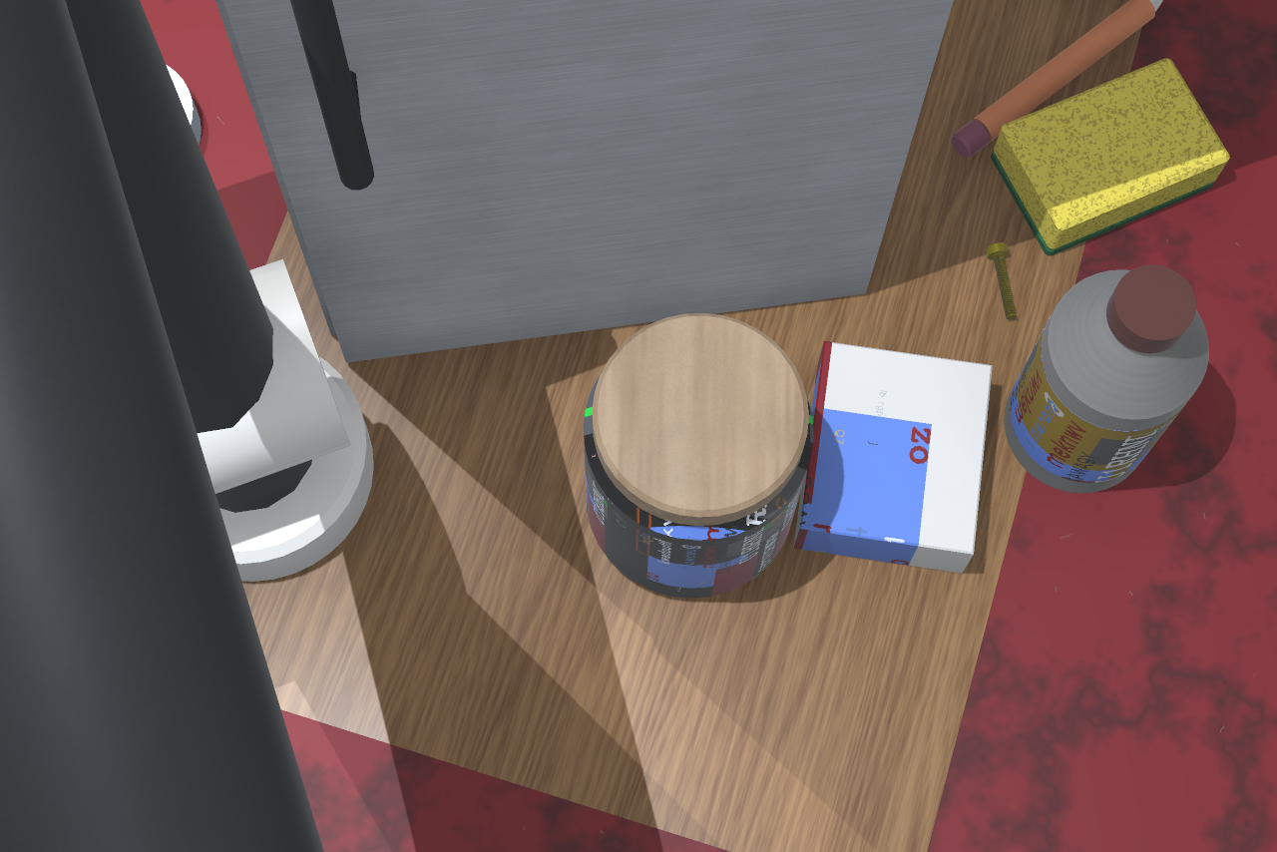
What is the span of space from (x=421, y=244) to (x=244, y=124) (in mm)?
182

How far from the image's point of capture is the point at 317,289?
832mm

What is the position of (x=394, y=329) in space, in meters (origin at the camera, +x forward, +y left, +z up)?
(0.846, 0.101, 0.040)

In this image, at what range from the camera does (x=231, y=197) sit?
90.1 cm

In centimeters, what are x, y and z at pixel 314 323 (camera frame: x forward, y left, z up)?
(88.1, 14.0, 4.4)

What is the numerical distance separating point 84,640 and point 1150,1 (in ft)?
2.360

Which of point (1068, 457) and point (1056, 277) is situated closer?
point (1068, 457)

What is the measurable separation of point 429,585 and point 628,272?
0.503 feet

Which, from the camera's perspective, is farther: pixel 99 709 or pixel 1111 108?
pixel 1111 108

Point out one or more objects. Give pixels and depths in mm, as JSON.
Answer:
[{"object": "bottle", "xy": [1106, 378], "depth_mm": 765}, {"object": "box", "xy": [895, 457], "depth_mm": 832}]

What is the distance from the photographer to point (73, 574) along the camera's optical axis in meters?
0.324

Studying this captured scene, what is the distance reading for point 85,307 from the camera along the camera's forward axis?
0.332 metres

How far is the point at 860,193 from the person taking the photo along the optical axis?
0.787m

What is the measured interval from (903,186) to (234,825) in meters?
0.627

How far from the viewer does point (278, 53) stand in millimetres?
628

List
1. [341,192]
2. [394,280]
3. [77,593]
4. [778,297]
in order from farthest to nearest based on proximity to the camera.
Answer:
[778,297] > [394,280] > [341,192] > [77,593]

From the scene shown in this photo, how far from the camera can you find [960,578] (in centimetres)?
84.7

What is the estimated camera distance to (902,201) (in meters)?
0.904
